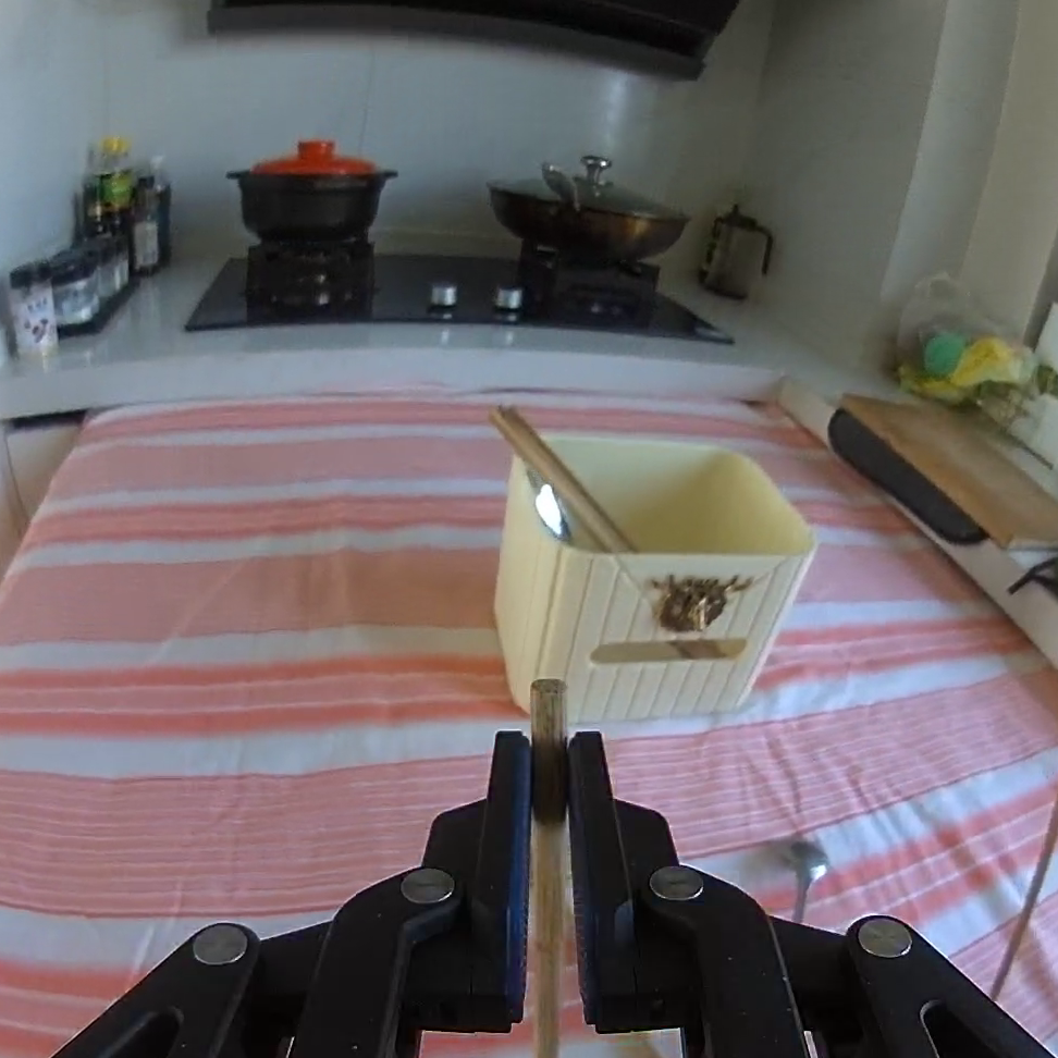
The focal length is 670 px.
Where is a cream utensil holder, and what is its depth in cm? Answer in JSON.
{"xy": [665, 629], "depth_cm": 35.7}
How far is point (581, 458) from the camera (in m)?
0.42
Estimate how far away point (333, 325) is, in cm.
74.3
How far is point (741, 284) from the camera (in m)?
1.23
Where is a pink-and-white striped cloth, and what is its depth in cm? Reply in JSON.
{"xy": [235, 678], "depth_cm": 37.4}
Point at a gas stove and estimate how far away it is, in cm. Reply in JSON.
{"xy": [284, 285], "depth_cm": 81.1}
